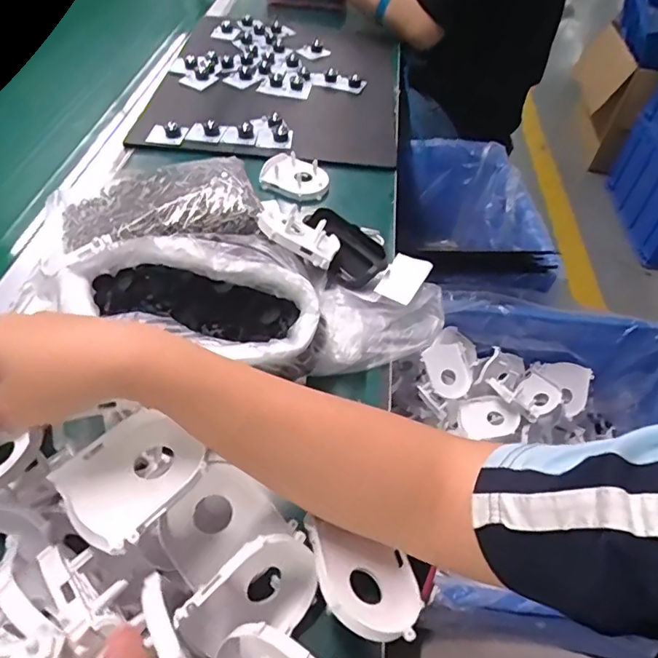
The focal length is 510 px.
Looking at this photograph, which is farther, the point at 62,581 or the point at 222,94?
the point at 222,94

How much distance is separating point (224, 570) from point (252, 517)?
0.039 meters

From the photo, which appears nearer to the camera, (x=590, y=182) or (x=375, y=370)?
(x=375, y=370)

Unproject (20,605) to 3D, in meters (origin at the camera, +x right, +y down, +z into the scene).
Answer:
(-0.142, 0.127, 0.234)

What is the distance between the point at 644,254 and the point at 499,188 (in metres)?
0.885

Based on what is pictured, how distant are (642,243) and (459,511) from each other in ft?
5.236

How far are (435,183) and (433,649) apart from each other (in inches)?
32.78

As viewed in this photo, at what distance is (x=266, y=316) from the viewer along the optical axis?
45.0 cm

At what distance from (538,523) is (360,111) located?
68.8cm

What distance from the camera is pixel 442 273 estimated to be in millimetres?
815

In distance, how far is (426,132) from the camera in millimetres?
1046

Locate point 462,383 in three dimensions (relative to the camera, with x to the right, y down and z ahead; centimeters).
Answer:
(19.3, 7.8, 73.7)

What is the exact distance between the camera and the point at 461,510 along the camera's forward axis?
0.282 m

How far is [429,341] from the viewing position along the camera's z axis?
0.469m

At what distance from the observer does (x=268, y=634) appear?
27.4 centimetres

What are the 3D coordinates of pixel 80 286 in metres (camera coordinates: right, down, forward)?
(-0.210, -0.036, 0.432)

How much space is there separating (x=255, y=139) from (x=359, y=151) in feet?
0.585

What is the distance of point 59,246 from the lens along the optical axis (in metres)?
0.514

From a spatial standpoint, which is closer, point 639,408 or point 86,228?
point 86,228

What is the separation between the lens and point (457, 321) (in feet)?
2.427

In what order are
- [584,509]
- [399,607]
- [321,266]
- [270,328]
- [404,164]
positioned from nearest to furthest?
[584,509] < [399,607] < [270,328] < [321,266] < [404,164]

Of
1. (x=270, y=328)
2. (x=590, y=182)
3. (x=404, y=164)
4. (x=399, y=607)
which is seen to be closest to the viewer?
(x=399, y=607)

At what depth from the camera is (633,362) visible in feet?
2.461
